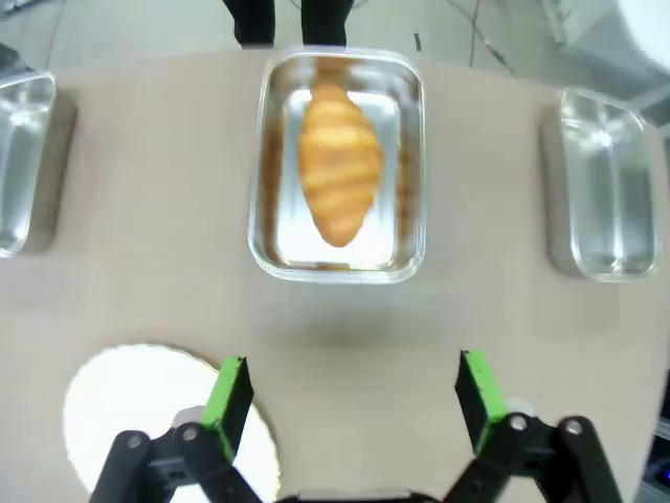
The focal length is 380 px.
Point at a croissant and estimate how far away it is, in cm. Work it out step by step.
Pixel: (337, 176)
Edges: (298, 163), (381, 163)
Span in pixels = 381 - 298 = 83 px
Real span: about 6.5 cm
Distance from the camera = focal length * real span / span in pixels = 380 * 6.5 / 83 = 29.8 cm
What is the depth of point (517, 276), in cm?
32.7
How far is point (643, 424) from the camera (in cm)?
32.5
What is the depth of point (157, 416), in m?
0.30
